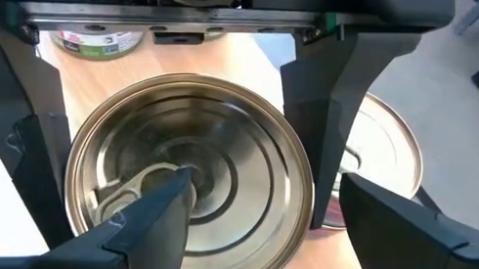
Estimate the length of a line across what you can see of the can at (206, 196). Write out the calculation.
Real size: about 8.2 cm
Opposite edges: (98, 108), (287, 261)
Size in the image = sqrt((287 - 98)^2 + (261 - 108)^2) = 243 px
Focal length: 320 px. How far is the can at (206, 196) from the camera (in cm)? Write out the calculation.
Depth = focal length * real size / size in the image = 320 * 8.2 / 243 = 10.8 cm
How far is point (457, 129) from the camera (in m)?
1.753
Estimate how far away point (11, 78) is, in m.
0.089
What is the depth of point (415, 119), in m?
1.709
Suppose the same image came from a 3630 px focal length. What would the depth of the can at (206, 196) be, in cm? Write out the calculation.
Depth = focal length * real size / size in the image = 3630 * 8.2 / 243 = 122.5 cm
